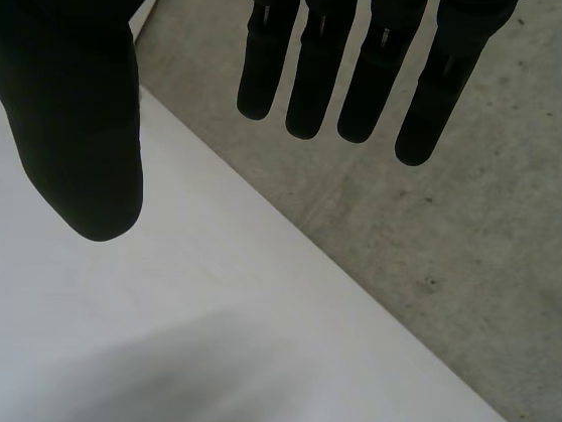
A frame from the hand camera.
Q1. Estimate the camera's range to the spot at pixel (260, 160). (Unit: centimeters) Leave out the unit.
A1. 71.6

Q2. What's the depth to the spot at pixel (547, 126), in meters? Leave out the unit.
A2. 0.518

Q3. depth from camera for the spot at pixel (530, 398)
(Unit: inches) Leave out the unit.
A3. 20.6

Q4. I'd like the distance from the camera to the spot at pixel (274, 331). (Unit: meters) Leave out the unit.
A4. 0.357

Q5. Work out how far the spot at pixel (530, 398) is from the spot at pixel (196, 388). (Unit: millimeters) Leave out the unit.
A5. 477

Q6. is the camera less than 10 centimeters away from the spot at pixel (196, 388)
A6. nope

